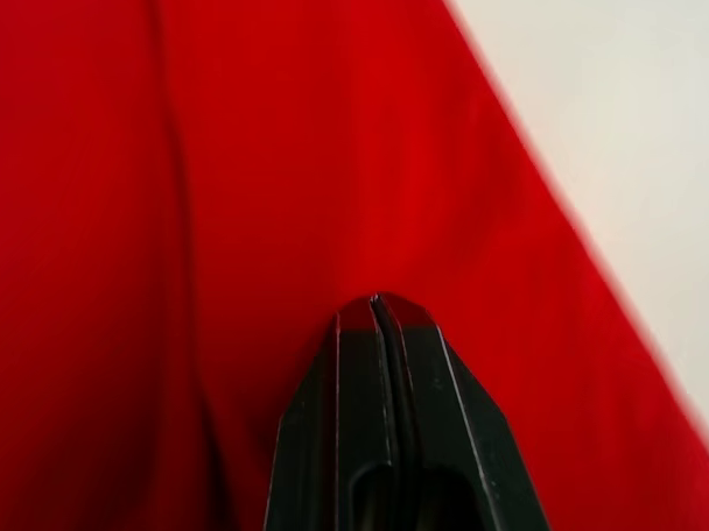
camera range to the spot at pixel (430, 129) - 112 mm
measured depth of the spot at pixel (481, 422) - 61 mm
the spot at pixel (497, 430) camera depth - 60 mm
